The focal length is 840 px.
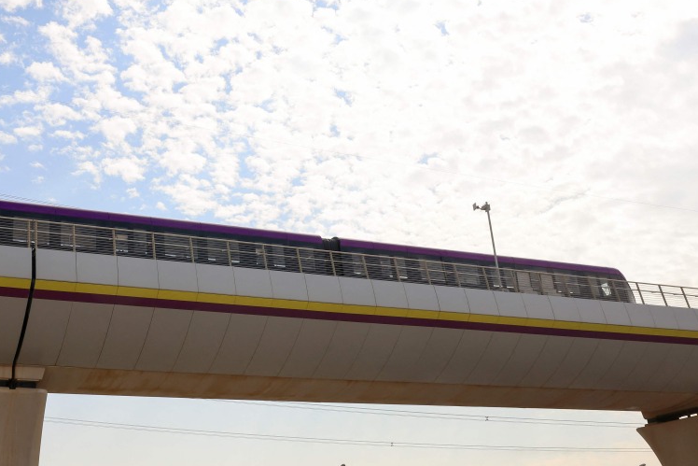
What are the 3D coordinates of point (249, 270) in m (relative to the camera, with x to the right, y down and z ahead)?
(-2.99, 1.13, 25.04)

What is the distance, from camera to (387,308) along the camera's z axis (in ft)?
87.8

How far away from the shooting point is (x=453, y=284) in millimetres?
35275

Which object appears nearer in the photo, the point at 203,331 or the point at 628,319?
the point at 203,331

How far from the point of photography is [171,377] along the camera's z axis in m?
26.0

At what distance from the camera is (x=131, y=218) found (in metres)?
28.6

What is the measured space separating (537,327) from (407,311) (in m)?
5.34

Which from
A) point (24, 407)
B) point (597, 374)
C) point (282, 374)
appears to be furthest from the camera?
point (597, 374)

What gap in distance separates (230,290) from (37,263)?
549 cm

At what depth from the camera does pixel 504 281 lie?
34.4 metres

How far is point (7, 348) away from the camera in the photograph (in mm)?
22600

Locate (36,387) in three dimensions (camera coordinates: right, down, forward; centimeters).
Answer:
(-907, 447, 2360)

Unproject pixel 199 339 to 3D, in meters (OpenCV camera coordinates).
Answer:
(-4.47, 3.18, 24.69)

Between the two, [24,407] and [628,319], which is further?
[628,319]

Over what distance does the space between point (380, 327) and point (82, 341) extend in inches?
365

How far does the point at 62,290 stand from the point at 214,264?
4919mm

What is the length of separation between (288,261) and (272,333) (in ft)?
18.4

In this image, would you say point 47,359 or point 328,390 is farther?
point 328,390

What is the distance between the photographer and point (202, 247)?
28.2 meters

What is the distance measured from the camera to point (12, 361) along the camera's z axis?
22948 mm

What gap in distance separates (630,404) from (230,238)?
61.9 feet

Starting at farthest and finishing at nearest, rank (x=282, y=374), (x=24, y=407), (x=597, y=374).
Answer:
(x=597, y=374), (x=282, y=374), (x=24, y=407)

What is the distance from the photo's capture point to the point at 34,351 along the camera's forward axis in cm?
2297
